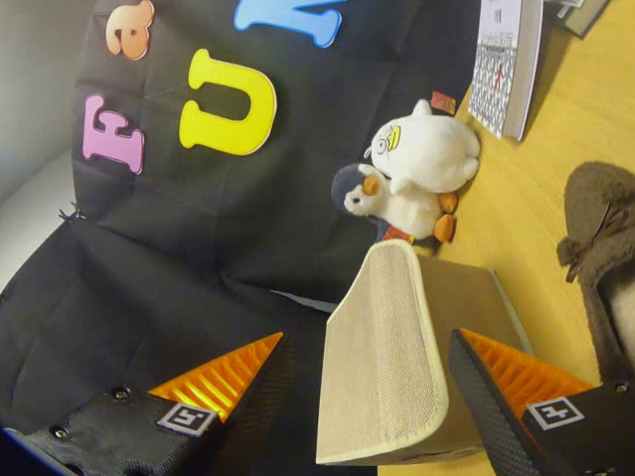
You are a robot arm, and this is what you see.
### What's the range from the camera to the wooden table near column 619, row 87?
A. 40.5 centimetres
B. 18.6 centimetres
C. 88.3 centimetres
B. 18.6 centimetres

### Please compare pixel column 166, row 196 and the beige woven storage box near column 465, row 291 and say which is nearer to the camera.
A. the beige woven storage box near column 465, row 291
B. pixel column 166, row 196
A. the beige woven storage box near column 465, row 291

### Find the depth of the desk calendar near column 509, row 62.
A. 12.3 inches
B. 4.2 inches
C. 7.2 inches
A. 12.3 inches

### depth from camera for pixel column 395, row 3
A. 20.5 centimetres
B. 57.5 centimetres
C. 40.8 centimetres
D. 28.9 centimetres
B. 57.5 centimetres

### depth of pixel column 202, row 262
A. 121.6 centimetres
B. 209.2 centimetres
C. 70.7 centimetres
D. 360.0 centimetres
A. 121.6 centimetres

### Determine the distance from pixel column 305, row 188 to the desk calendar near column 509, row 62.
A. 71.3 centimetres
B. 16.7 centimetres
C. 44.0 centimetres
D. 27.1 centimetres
A. 71.3 centimetres

